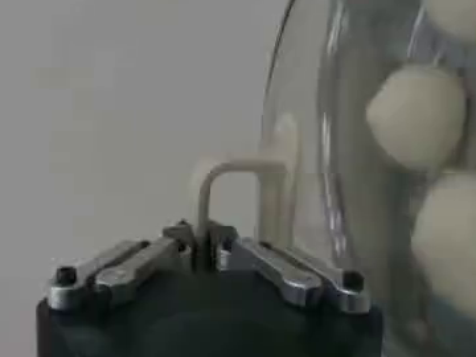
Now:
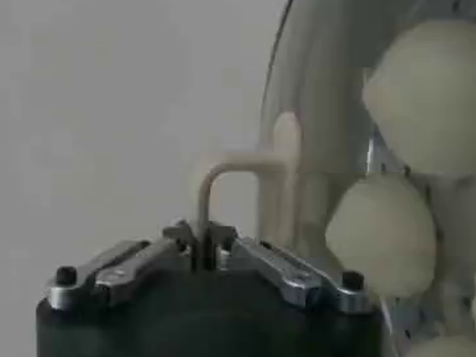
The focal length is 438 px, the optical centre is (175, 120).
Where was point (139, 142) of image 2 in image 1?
[190, 71]
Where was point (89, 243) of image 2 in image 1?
[137, 161]
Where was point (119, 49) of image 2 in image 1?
out of view
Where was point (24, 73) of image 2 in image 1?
[91, 0]
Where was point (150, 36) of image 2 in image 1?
out of view
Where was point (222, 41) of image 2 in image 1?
out of view
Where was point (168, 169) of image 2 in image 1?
[215, 99]
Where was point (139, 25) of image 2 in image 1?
out of view
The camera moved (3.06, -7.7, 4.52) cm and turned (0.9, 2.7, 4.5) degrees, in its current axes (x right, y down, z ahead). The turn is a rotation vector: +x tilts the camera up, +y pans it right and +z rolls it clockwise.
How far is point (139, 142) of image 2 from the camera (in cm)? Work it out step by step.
In image 1: (190, 71)
Lens distortion: small
Without the rotation = (190, 71) rotated by (-0.9, -2.7, -4.5) degrees = (166, 78)
Disparity in y = 78 - 142 = -64 px
Pixels from centre = 78 - 120 = -42 px
Depth = (focal length · move down - pixels from centre · move ahead) / disparity = (438 · (-7.7) - (-42) · 4.52) / (-64) = (-3372.6 - (-189.84)) / (-64) = -3182.76 / (-64) = 49.7 cm
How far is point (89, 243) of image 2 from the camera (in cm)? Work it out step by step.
In image 1: (137, 161)
Lens distortion: small
Without the rotation = (137, 161) rotated by (-0.9, -2.7, -4.5) degrees = (120, 172)
Disparity in y = 172 - 243 = -71 px
Pixels from centre = 172 - 120 = 52 px
Depth = (focal length · move down - pixels from centre · move ahead) / disparity = (438 · (-7.7) - 52 · 4.52) / (-71) = (-3372.6 - 235.04) / (-71) = -3607.64 / (-71) = 50.8 cm
